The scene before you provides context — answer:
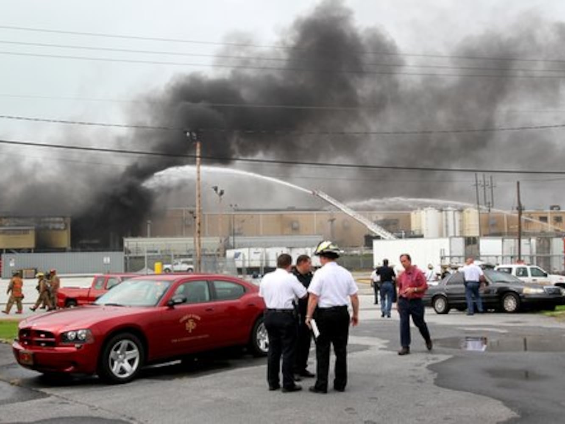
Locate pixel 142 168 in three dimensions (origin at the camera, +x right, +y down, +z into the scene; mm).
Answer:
(-15772, -4851, 74255)

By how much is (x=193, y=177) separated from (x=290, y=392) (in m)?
65.9

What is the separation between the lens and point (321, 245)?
23.9 ft

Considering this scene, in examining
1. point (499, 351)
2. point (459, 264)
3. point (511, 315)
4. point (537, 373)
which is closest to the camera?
point (537, 373)

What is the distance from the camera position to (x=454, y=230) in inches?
2762

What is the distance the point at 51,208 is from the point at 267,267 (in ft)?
119

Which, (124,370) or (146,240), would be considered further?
(146,240)

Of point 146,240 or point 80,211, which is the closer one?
point 146,240

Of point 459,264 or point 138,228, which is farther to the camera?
point 138,228

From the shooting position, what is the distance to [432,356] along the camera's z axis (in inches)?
360

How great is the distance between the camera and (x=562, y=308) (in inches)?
746

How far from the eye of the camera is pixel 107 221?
7867 centimetres

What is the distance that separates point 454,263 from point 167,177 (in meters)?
44.0

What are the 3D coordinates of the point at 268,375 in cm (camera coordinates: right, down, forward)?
(-14, 173, 698)

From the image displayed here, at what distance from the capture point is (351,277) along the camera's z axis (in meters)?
7.02

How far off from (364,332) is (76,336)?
6.54m

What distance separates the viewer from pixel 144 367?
28.2ft

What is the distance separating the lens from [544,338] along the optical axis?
1125 centimetres

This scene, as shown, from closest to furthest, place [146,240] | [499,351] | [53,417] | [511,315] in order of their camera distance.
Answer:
[53,417] < [499,351] < [511,315] < [146,240]

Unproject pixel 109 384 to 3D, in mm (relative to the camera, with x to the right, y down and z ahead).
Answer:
(-2017, 2015, 7684)

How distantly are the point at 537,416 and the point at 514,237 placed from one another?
4382cm

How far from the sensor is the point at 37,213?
3075 inches

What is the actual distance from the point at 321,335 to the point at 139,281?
10.6 ft
